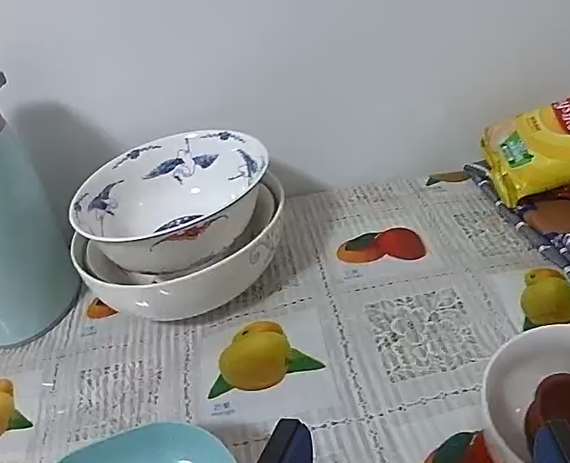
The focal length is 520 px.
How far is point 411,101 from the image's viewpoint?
0.550 metres

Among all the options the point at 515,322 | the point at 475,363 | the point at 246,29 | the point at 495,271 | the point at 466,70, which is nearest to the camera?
the point at 475,363

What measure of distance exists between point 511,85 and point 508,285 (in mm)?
280

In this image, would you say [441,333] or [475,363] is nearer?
[475,363]

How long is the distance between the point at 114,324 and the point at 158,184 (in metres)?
0.145

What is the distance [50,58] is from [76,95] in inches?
1.96

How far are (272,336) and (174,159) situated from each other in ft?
0.719

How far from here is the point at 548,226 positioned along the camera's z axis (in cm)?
45.3

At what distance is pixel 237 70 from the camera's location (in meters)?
0.505

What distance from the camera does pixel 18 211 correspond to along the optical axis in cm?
41.2

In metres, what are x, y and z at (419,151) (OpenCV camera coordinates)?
(0.153, -0.095, 0.582)

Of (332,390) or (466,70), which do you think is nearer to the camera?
(332,390)

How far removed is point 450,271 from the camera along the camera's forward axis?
0.433 meters

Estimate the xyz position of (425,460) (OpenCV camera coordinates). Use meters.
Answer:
(0.084, 0.144, 0.291)

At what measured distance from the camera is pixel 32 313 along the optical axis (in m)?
0.437

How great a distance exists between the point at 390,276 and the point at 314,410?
0.492 feet

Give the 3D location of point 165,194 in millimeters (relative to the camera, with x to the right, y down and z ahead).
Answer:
(-121, -39, 509)

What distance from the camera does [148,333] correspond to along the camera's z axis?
16.75 inches

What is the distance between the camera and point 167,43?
0.478 m

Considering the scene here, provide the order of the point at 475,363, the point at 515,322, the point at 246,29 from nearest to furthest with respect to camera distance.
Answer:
the point at 475,363, the point at 515,322, the point at 246,29

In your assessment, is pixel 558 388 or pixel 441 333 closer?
pixel 558 388

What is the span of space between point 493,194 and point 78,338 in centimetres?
44.3

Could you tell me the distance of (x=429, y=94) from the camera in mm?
548
